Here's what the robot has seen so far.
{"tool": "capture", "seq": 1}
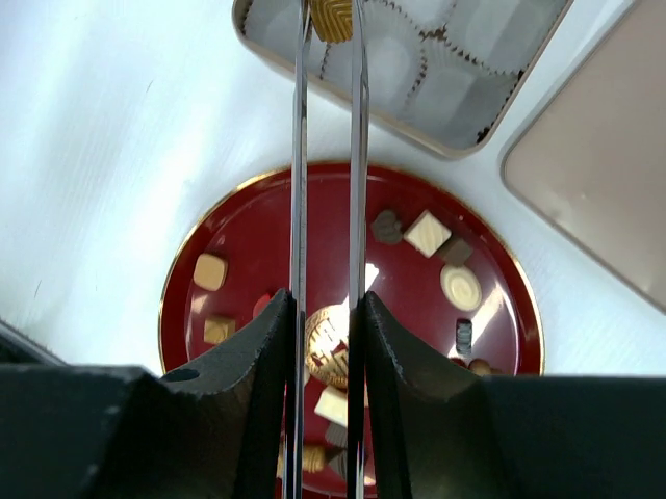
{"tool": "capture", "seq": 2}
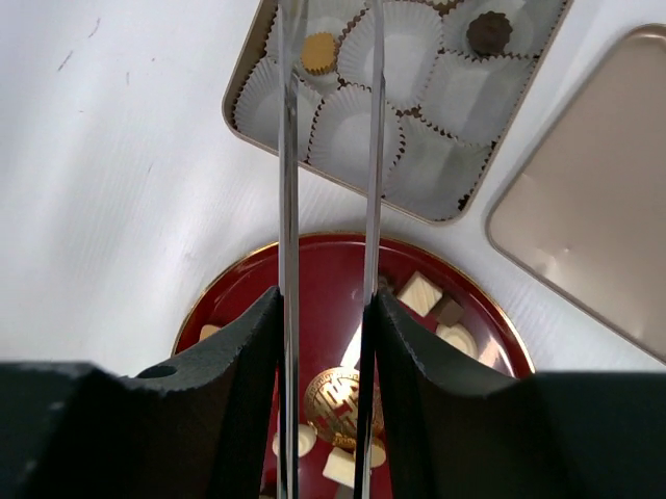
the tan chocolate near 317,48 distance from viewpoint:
30 cm
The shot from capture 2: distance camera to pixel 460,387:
6 cm
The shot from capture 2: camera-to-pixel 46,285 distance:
39 cm
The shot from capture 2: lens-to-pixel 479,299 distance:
30 cm
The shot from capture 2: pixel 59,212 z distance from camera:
38 cm
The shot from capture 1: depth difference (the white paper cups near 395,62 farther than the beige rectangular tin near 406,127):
4 cm
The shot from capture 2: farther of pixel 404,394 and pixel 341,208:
Pixel 341,208
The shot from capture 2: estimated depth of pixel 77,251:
38 cm
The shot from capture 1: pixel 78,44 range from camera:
34 cm
